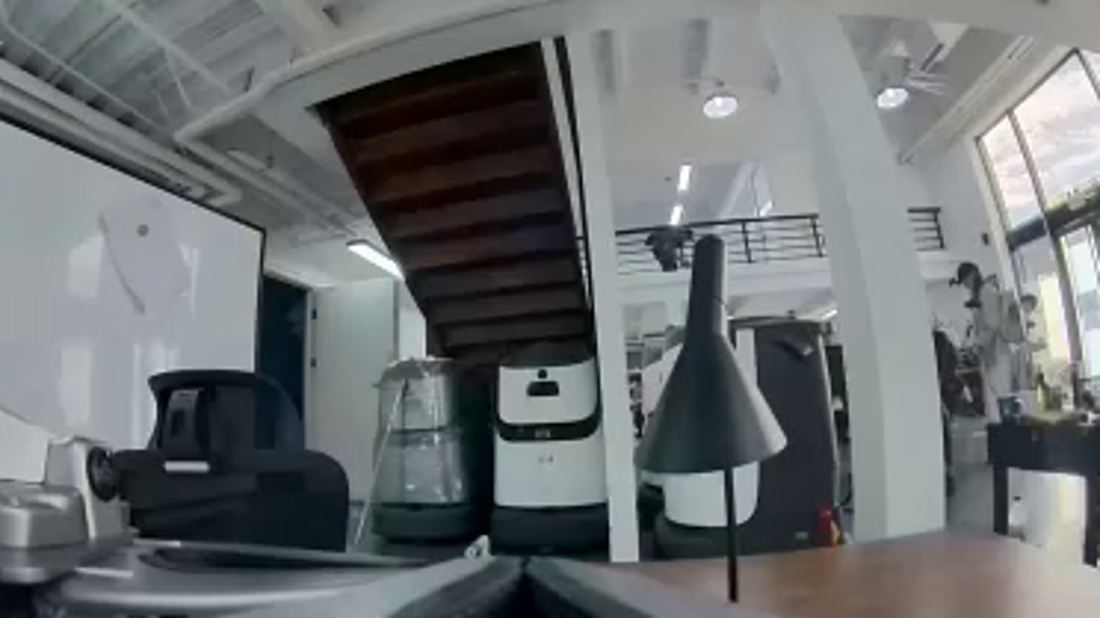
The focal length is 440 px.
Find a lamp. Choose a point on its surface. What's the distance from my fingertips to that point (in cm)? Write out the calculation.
Where the fingertips would meet: at (499, 552), depth ≈ 10.7 cm
Lamp: at (711, 418), depth ≈ 38.3 cm
Ahead = object depth - fingertip depth = 38.3 - 10.7 = 27.6 cm
Right of the fingertips ≈ 17.3 cm
Down from the fingertips ≈ 1.5 cm
Distance = √(ahead² + right² + down²) = √(27.6² + 17.3² + 1.5²) = 32.6 cm
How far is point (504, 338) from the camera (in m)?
3.405
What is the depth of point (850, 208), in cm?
119.7
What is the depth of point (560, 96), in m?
2.307
